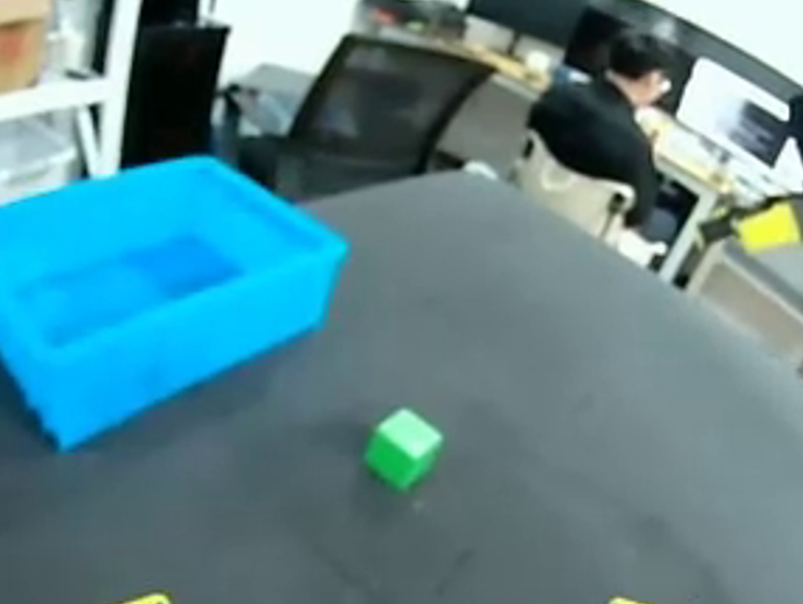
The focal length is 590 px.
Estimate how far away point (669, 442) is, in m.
0.48
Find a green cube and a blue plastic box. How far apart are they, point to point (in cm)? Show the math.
Green cube: at (402, 448), depth ≈ 33.6 cm
Blue plastic box: at (116, 290), depth ≈ 40.0 cm
Offset across the image ≈ 23.3 cm
Depth offset = 40.0 − 33.6 = 6.4 cm
Distance = √(offset across the image² + depth offset²) = √(23.3² + 6.4²) = 24.2 cm
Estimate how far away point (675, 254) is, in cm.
222.8
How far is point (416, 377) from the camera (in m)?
0.43
